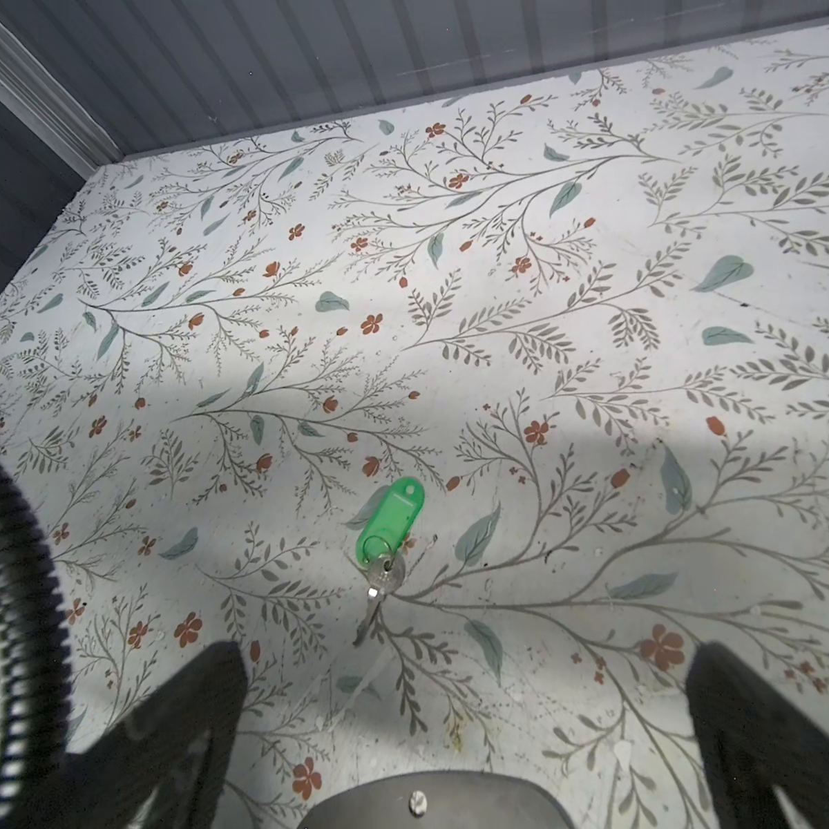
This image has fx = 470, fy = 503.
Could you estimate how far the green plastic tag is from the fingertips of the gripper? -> 15.2 centimeters.
